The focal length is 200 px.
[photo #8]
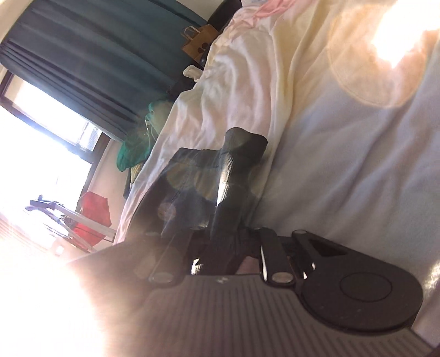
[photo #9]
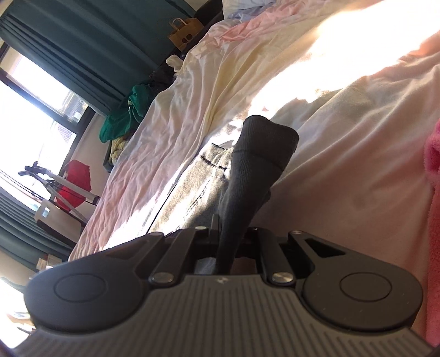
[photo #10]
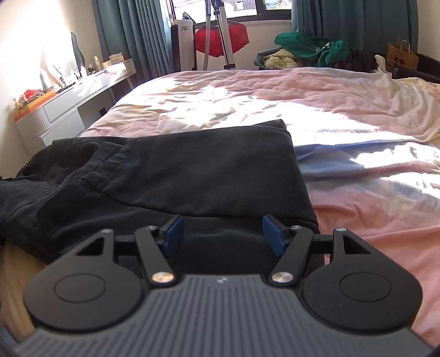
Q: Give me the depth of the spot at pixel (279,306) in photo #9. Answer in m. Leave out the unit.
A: 0.04
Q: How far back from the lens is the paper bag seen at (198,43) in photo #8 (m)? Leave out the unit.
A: 1.29
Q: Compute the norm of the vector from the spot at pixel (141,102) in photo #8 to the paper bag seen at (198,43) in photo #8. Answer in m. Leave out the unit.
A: 0.62
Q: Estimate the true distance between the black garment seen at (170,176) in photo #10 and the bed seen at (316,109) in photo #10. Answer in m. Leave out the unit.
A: 0.36
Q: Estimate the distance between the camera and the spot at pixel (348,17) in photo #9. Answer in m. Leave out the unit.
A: 0.22
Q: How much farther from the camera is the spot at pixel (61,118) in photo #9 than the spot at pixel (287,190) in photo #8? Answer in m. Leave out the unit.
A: 1.27
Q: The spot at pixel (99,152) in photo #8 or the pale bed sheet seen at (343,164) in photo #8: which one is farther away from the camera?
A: spot at pixel (99,152) in photo #8
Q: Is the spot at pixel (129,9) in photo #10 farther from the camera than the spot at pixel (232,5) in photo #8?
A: Yes
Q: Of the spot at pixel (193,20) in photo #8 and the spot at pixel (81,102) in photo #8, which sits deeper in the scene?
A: spot at pixel (193,20) in photo #8
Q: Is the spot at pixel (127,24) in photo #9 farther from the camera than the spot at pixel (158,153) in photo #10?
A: Yes
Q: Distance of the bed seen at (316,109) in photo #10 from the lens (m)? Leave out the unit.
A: 0.42
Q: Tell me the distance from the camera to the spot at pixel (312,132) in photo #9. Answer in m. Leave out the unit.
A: 0.20
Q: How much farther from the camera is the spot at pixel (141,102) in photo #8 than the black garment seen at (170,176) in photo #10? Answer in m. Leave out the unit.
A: 1.19
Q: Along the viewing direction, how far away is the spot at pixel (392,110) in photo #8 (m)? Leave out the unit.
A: 0.09
